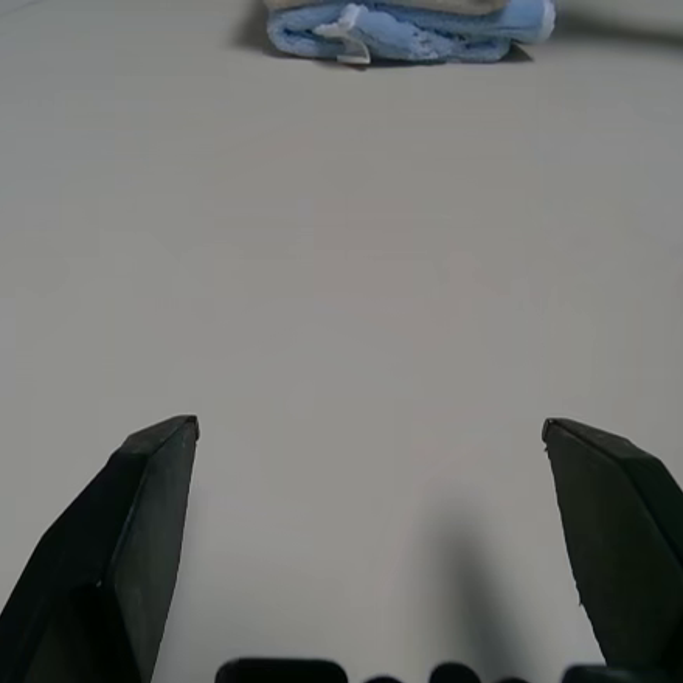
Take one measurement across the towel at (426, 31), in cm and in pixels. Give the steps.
Real span ~ 20.1 cm
Edges: (269, 35), (553, 28)
Span in the image = sqrt((553 - 269)**2 + (35 - 28)**2) = 284 px
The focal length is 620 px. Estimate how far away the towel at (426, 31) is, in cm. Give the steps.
Depth = focal length * real span / span in the image = 620 * 20.1 / 284 = 43.9 cm
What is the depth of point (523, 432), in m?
0.20
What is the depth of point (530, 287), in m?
0.25
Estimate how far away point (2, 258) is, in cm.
25.3
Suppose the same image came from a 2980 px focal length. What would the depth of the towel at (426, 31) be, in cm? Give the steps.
Depth = focal length * real span / span in the image = 2980 * 20.1 / 284 = 210.9 cm
